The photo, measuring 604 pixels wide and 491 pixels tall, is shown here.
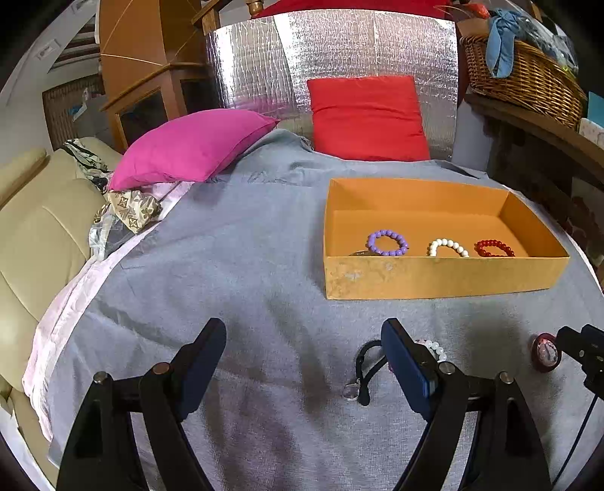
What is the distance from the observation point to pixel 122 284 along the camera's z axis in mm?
317

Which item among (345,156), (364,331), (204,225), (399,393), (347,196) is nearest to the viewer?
(399,393)

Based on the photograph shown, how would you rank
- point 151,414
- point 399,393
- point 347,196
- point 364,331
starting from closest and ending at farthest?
point 151,414 < point 399,393 < point 364,331 < point 347,196

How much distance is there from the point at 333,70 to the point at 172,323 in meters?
0.938

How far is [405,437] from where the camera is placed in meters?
0.135

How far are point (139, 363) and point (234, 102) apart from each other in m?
0.971

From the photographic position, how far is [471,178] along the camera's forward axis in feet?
1.594

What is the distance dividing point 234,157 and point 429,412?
21.24 inches

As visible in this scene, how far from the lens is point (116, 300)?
0.290 m

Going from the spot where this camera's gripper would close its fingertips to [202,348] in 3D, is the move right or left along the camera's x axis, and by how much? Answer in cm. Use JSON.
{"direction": "left", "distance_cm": 4.0}

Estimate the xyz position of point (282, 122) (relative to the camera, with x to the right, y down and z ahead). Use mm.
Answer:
(-79, -568, 846)

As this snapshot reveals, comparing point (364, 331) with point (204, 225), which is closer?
point (364, 331)

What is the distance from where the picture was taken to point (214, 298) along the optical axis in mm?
279

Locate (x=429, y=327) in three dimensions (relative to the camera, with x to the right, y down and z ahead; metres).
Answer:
(0.132, 0.071, 0.207)

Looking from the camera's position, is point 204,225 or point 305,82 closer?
point 204,225

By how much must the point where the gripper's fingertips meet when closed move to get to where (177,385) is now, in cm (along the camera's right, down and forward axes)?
(-4.2, 0.8, -6.8)

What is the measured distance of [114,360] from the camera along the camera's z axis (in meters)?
0.210

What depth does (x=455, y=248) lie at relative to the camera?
27.2 cm

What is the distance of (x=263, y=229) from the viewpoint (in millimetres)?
377

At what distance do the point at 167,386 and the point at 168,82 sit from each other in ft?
3.062

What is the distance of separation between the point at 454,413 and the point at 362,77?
968mm

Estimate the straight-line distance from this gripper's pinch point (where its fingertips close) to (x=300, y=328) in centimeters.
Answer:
11.1

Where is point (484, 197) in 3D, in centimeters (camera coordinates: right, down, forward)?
(33.8, -11.4, 31.8)

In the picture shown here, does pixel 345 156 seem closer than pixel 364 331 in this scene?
No

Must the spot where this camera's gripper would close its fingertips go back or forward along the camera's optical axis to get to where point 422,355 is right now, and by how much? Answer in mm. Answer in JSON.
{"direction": "back", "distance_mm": 53}

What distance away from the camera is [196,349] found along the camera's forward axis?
81 mm

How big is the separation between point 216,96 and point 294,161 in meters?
0.608
